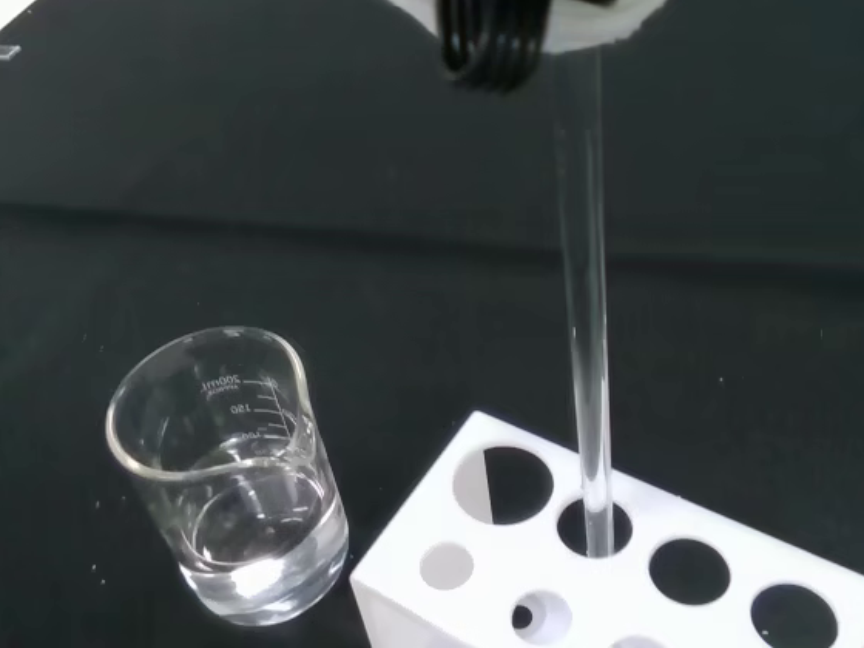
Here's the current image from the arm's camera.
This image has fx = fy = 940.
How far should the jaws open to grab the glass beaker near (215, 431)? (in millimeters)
64
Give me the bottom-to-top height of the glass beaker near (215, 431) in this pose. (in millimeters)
98
